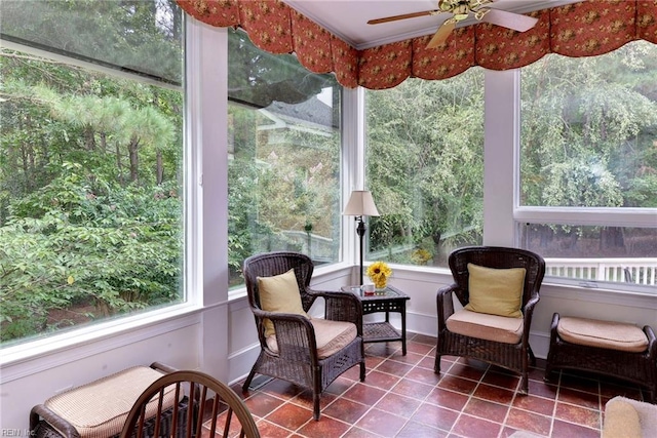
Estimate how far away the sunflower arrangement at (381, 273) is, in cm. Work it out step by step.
Endpoints: (379, 261), (379, 289)
Actual size ≈ 26.4 cm
Size in pixels = 289 - 261 = 28 px
Focal length ≈ 390 px
Depth = focal length * actual size / size in pixels = 390 * 26.4 / 28 = 367.7 cm
